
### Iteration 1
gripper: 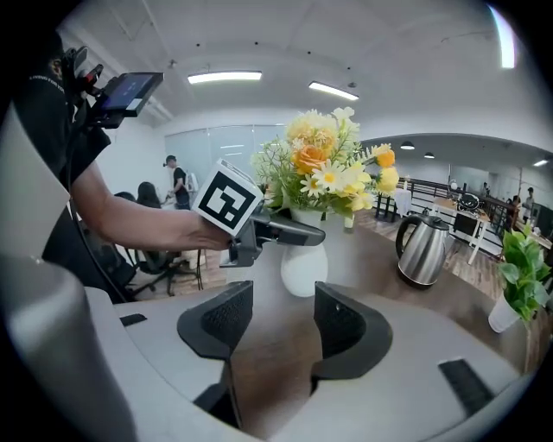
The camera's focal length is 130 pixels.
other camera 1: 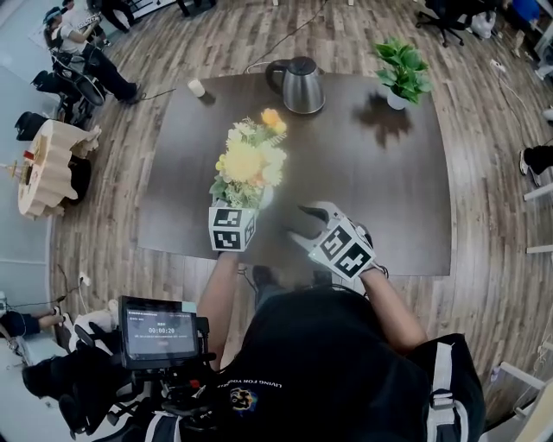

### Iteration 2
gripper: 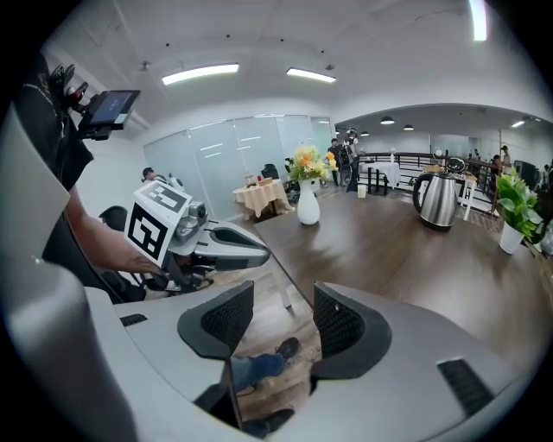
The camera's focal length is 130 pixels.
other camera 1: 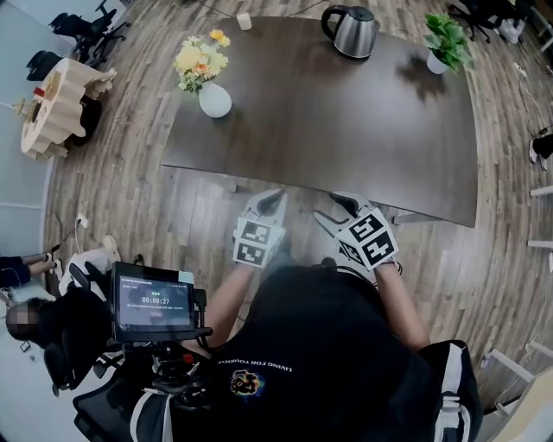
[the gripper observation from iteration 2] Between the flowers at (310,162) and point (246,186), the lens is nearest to the flowers at (310,162).
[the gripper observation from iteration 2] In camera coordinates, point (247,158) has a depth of 2.9 m.
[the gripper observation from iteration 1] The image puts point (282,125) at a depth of 2.9 m.
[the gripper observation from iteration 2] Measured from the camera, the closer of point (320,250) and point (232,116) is point (320,250).
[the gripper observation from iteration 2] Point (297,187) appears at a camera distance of 3.2 m.
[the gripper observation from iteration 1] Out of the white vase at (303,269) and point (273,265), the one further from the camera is point (273,265).
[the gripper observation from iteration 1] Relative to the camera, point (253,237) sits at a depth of 0.2 m.
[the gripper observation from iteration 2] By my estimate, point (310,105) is 3.0 m from the camera.
